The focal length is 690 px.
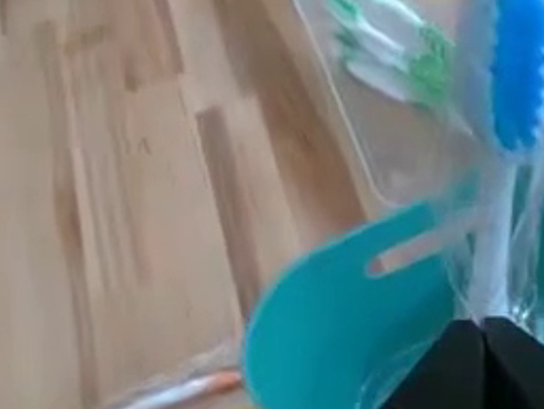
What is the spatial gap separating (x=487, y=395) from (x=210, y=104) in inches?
16.73

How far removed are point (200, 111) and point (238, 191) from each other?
0.073 m

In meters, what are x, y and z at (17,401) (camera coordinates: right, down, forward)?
(-0.140, 0.112, 0.424)

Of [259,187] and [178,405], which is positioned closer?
[178,405]

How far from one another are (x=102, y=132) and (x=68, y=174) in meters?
0.037

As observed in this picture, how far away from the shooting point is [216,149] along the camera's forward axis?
1.550ft

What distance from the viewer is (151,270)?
44.1cm

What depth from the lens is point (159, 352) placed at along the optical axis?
413 millimetres

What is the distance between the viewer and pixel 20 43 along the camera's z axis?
57.1cm

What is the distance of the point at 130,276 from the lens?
0.444 metres

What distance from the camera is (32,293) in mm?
458

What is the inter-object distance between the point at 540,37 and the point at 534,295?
27.9 cm

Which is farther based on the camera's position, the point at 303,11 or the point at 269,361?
the point at 303,11

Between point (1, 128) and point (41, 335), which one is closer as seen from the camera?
point (41, 335)

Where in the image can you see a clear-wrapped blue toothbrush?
(517, 34)

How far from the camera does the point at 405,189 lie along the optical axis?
41.6cm

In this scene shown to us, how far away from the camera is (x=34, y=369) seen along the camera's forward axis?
16.97 inches

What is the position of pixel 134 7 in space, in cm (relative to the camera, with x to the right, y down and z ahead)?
(-10.0, -14.9, 55.8)
